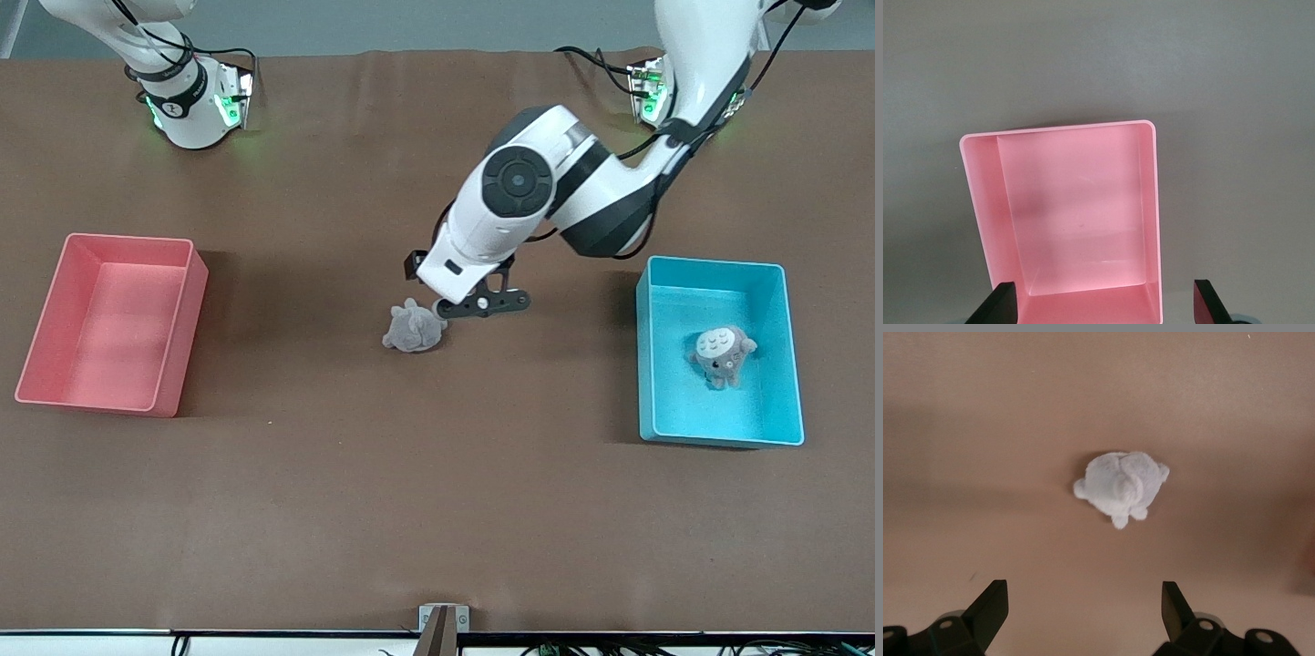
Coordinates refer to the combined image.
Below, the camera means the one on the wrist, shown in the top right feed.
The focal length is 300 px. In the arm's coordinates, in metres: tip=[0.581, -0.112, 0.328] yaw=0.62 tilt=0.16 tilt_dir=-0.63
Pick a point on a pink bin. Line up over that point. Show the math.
Pink bin: pixel (980, 198)
Where the gripper would land: (1105, 159)
Error right in the image ≈ -0.169 m
Error up in the image ≈ -0.034 m
Image right, in the arm's axes = (cos(yaw), sin(yaw)) = (cos(0.62), sin(0.62)) = (0.814, 0.581)
Image up, in the arm's axes = (-sin(yaw), cos(yaw)) = (-0.581, 0.814)
Move = error right · image right + error up · image up = -0.169 · (0.814, 0.581) + (-0.034) · (-0.581, 0.814) = (-0.118, -0.126) m
Target = tip + move = (0.581, -0.112) + (-0.118, -0.126) = (0.463, -0.238) m
Length of the move = √((-0.118)² + (-0.126)²) = 0.173 m
Already lined up (within 0.02 m)? 0.173 ≥ 0.02, so no
